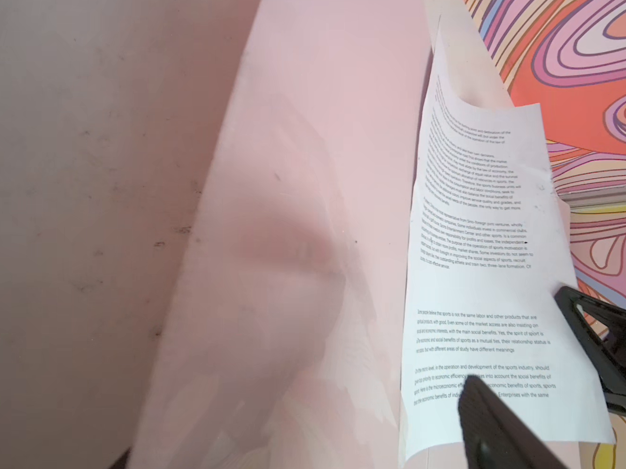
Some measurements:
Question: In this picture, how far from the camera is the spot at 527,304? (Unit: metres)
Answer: 0.282

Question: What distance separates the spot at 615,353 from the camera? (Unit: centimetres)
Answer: 25.6

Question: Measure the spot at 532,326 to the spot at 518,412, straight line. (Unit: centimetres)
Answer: 6.9

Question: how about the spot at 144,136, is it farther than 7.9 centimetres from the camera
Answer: Yep.

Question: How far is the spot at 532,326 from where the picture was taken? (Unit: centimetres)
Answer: 27.7

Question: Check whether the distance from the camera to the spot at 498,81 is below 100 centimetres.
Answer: Yep.

